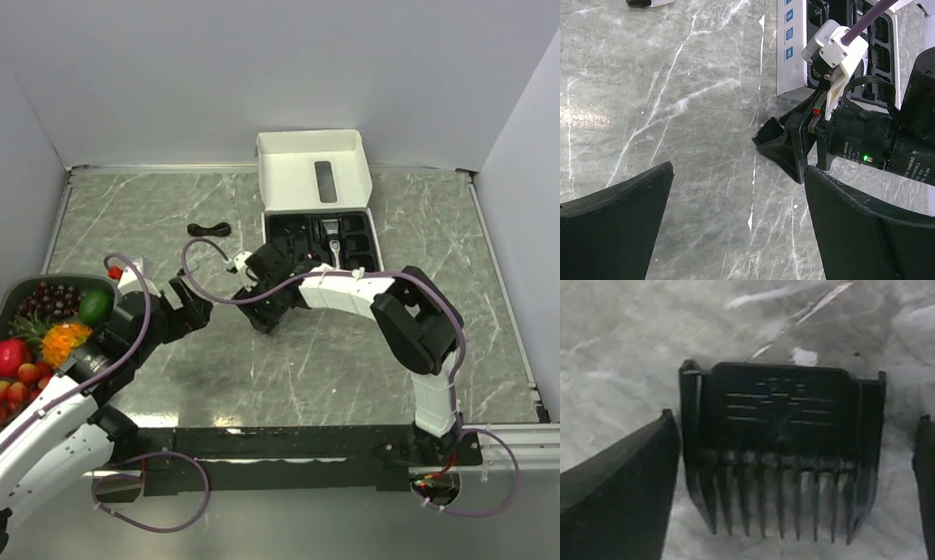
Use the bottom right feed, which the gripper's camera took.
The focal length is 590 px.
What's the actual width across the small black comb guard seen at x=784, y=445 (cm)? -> 4.9 centimetres
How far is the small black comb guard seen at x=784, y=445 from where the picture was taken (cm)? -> 14.5 centimetres
